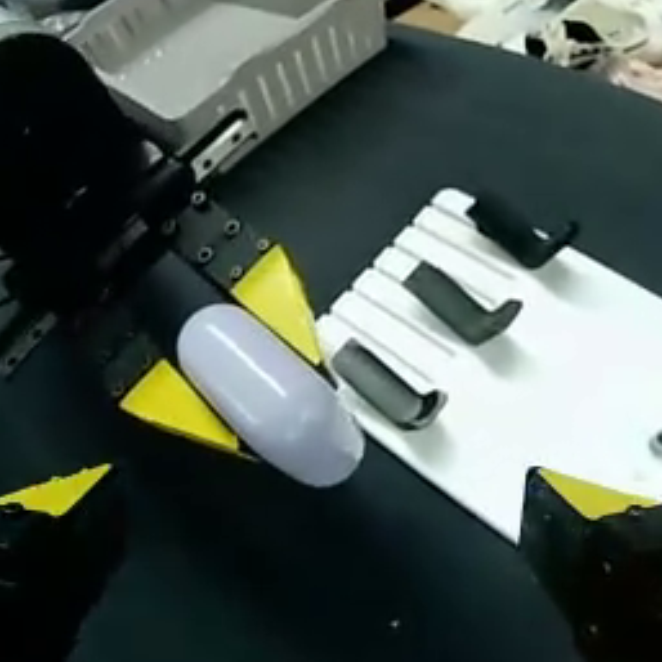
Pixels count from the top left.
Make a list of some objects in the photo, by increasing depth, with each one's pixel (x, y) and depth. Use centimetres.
1. black curved handle: [359, 367]; 27.3 cm
2. black curved handle: [434, 287]; 28.8 cm
3. black curved handle: [531, 248]; 29.2 cm

